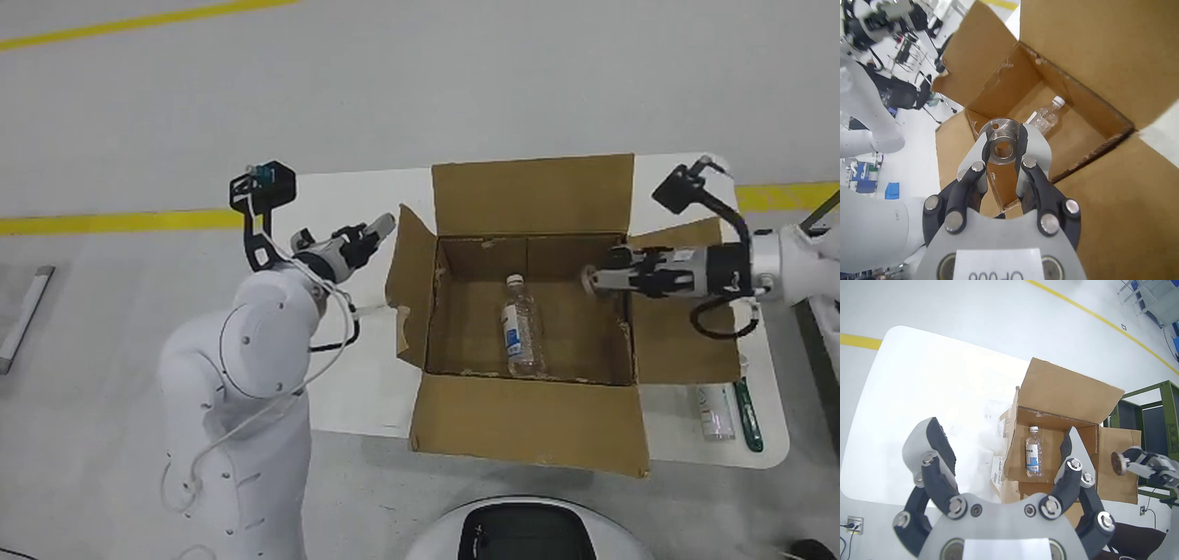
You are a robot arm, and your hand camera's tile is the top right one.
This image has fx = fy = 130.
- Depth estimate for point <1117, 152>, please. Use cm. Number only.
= 13.8
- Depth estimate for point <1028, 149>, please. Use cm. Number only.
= 9.8
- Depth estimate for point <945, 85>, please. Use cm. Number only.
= 32.1
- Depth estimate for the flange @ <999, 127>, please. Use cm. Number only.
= 13.0
